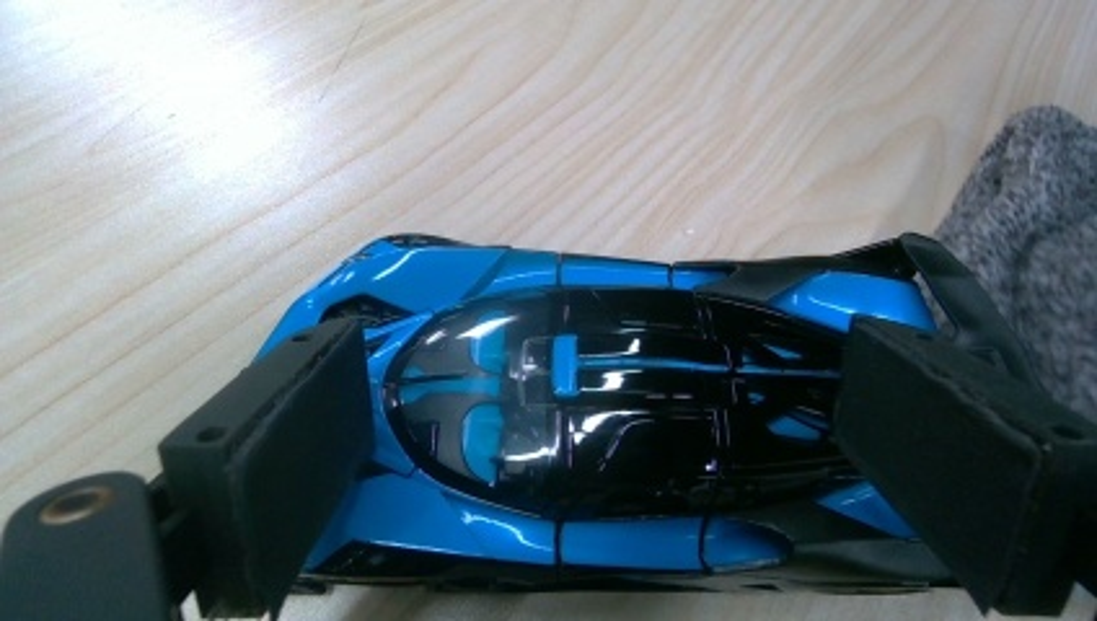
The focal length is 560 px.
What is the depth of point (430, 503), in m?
0.093
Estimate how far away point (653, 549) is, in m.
0.094
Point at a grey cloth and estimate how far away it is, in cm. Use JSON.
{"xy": [1018, 226], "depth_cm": 13.9}
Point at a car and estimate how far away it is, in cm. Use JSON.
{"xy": [606, 454], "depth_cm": 9.4}
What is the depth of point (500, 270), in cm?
11.8
